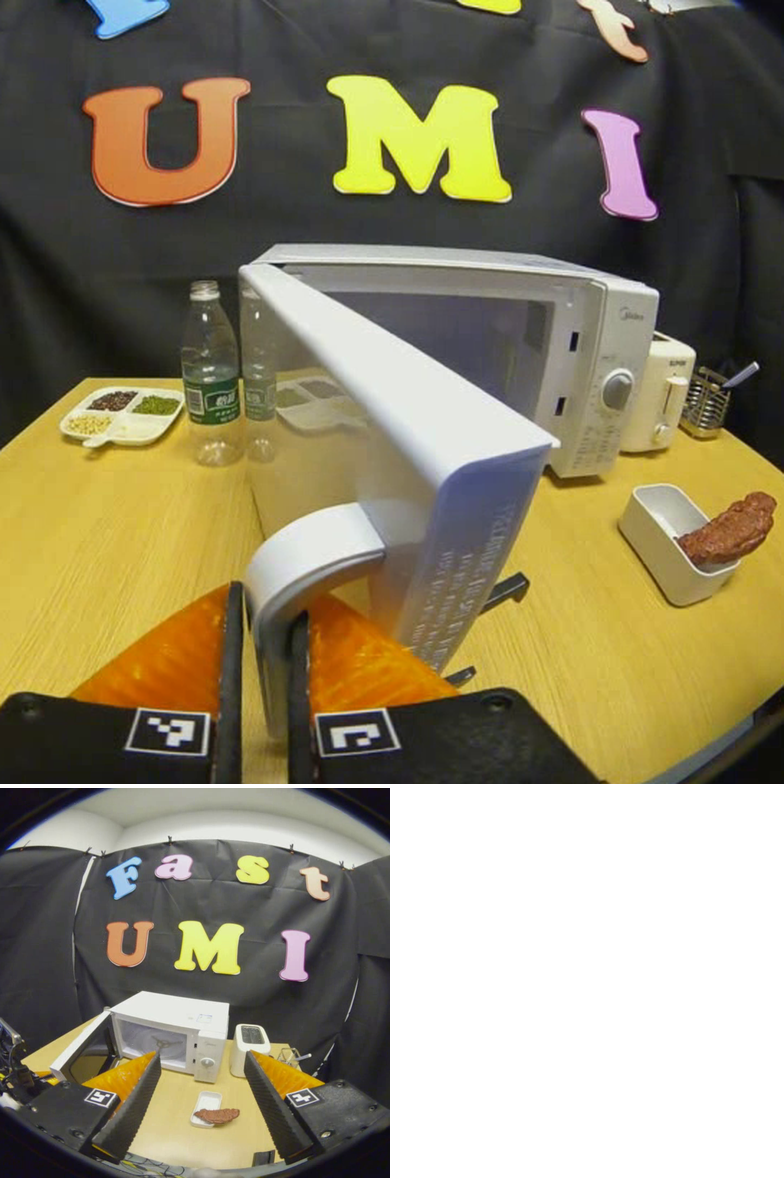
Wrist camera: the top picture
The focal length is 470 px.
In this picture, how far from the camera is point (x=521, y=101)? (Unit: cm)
77.9 cm.
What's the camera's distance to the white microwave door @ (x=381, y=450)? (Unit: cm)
11.3 cm.
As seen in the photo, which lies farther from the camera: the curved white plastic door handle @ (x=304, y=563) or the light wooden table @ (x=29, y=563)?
The light wooden table.
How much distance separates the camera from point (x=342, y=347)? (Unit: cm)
15.4 cm.
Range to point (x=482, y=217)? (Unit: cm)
84.3 cm.
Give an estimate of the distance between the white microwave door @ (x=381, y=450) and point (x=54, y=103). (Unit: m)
0.961 m.
